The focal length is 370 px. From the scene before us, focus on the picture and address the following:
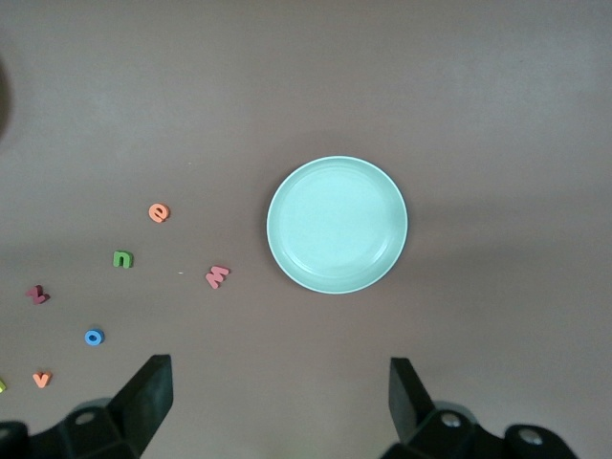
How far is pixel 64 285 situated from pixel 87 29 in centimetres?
36.2

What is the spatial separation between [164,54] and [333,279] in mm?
388

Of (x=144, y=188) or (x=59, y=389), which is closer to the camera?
(x=144, y=188)

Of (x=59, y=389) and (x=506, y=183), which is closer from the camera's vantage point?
(x=506, y=183)

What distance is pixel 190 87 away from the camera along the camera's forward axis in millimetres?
497

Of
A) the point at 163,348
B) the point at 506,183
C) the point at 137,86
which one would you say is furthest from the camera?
the point at 163,348

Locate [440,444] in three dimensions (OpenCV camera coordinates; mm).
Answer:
(34, 55, 95)

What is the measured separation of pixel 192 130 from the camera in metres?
0.510

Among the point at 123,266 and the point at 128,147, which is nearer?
the point at 128,147

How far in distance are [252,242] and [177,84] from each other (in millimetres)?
240

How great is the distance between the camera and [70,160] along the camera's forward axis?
1.683 feet

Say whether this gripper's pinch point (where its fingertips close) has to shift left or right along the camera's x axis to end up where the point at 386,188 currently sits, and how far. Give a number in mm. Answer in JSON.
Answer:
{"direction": "right", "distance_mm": 121}

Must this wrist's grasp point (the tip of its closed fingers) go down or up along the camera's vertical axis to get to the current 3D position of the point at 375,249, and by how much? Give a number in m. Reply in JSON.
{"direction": "up", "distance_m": 0.033}

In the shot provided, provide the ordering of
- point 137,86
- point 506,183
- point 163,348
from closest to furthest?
point 137,86
point 506,183
point 163,348

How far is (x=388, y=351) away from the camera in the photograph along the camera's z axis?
59.4 cm

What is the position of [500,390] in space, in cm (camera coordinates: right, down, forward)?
(32.3, 26.8, 61.6)

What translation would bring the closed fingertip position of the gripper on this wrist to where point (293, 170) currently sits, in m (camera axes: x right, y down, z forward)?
(-0.011, -0.146, 0.363)

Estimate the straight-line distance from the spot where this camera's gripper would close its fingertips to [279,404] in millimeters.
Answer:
501

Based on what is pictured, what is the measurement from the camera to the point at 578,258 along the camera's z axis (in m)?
0.569

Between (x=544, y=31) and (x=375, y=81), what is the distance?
238mm

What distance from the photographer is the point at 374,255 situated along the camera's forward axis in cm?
54.9

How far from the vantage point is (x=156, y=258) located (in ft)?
1.798

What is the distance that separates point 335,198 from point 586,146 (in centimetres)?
37.4

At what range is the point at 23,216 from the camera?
1.733 feet

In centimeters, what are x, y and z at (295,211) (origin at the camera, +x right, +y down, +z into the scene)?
(-1.8, -2.8, 53.3)

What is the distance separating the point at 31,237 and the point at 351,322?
494mm

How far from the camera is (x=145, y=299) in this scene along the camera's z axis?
1.844 ft
